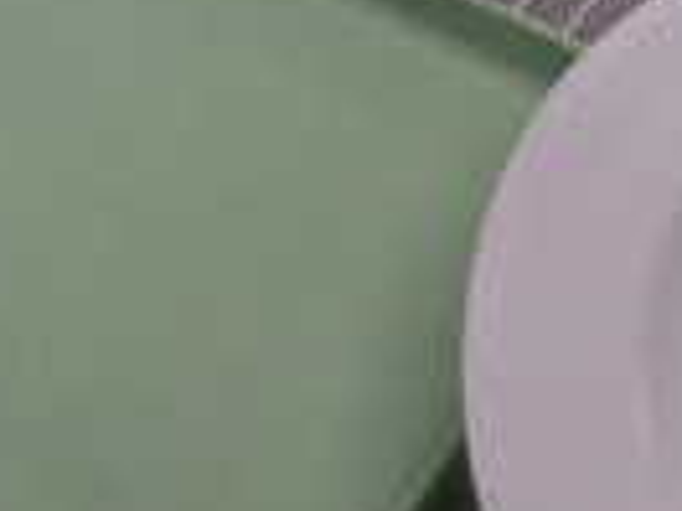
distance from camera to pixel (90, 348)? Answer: 22.1 centimeters
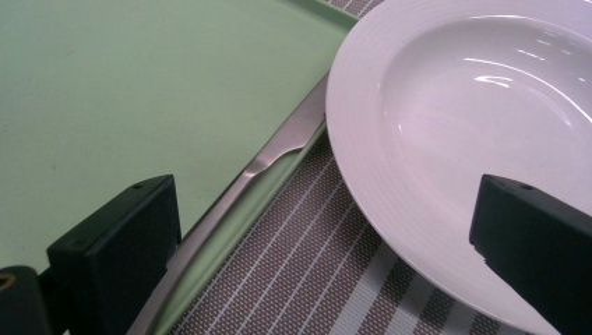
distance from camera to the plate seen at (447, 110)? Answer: 19.3 centimeters
